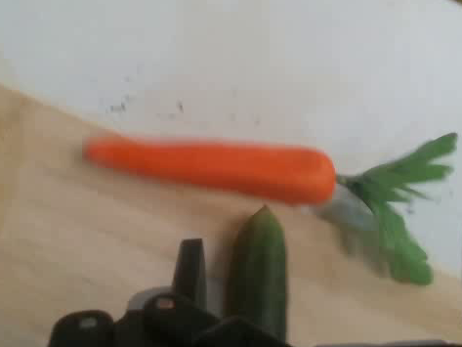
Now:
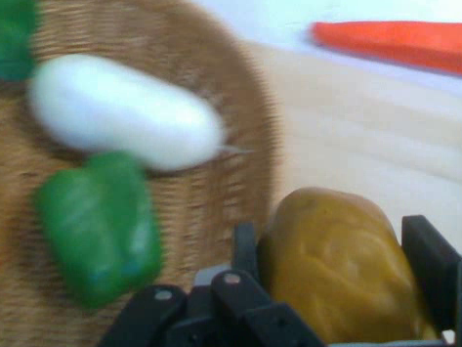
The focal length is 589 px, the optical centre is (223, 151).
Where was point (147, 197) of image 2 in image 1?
out of view
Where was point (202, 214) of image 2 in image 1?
out of view
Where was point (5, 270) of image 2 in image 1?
out of view
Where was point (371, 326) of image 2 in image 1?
out of view
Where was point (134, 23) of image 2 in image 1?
out of view
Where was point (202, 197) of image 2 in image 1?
out of view
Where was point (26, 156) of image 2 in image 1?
out of view
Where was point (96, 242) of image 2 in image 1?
out of view
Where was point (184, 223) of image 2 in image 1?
out of view
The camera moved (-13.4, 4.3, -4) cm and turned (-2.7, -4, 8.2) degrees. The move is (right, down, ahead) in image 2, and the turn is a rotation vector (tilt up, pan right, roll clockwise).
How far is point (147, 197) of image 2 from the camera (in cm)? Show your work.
Match in image 1: out of view, so can't triangulate
Estimated depth ≈ 34.7 cm
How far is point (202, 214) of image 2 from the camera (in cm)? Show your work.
Match in image 1: out of view, so can't triangulate
Estimated depth ≈ 39.7 cm
